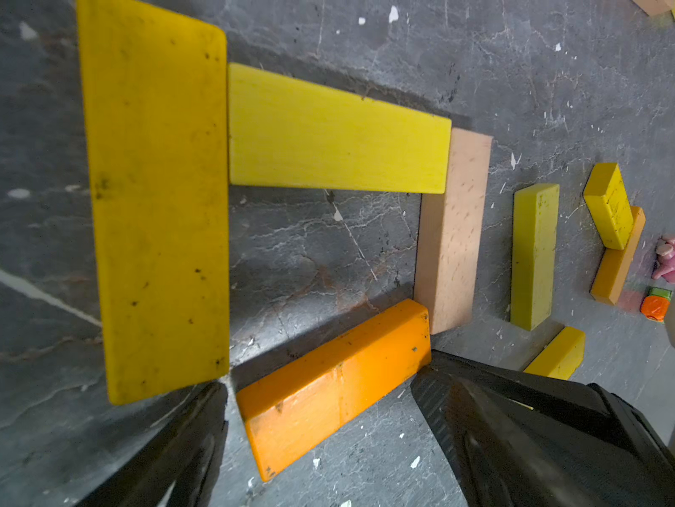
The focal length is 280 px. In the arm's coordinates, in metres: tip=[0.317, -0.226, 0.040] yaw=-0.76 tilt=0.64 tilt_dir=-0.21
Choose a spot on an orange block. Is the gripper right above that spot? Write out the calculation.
Orange block: at (313, 395)
Where the gripper would land: (324, 386)
Offset right in the picture ≈ -0.005 m
Offset up in the picture ≈ -0.002 m
Picture right, in the arm's axes = (cos(yaw), sin(yaw)) = (cos(-0.76), sin(-0.76)) = (0.725, -0.689)
Picture up, in the arm's axes = (-sin(yaw), cos(yaw)) = (0.689, 0.725)
Move = offset right × picture right + offset up × picture up = -0.005 × (0.725, -0.689) + (-0.002) × (0.689, 0.725) = (-0.005, 0.002) m
Target = tip + move = (0.317, -0.226) + (-0.005, 0.002) = (0.312, -0.224) m
Length of the move = √((-0.005)² + 0.002²) = 0.005 m
Lined up (within 0.02 m)? 0.005 < 0.02, so yes
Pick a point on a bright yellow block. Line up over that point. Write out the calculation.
Bright yellow block: at (606, 194)
Where the gripper would land: (324, 386)
Offset right in the picture ≈ 0.249 m
Offset up in the picture ≈ 0.063 m
Picture right, in the arm's axes = (cos(yaw), sin(yaw)) = (cos(-0.76), sin(-0.76)) = (0.725, -0.689)
Picture up, in the arm's axes = (-sin(yaw), cos(yaw)) = (0.689, 0.725)
Move = offset right × picture right + offset up × picture up = 0.249 × (0.725, -0.689) + 0.063 × (0.689, 0.725) = (0.224, -0.126) m
Target = tip + move = (0.317, -0.226) + (0.224, -0.126) = (0.541, -0.352) m
Length of the move = √(0.224² + (-0.126)²) = 0.257 m
Lined up already (within 0.02 m)? 0.257 ≥ 0.02, so no
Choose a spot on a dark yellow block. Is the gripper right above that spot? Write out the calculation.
Dark yellow block: at (614, 268)
Where the gripper would land: (324, 386)
Offset right in the picture ≈ 0.318 m
Offset up in the picture ≈ -0.002 m
Picture right, in the arm's axes = (cos(yaw), sin(yaw)) = (cos(-0.76), sin(-0.76)) = (0.725, -0.689)
Picture up, in the arm's axes = (-sin(yaw), cos(yaw)) = (0.689, 0.725)
Move = offset right × picture right + offset up × picture up = 0.318 × (0.725, -0.689) + (-0.002) × (0.689, 0.725) = (0.229, -0.221) m
Target = tip + move = (0.317, -0.226) + (0.229, -0.221) = (0.546, -0.447) m
Length of the move = √(0.229² + (-0.221)²) = 0.318 m
Lined up (within 0.02 m)? 0.318 ≥ 0.02, so no
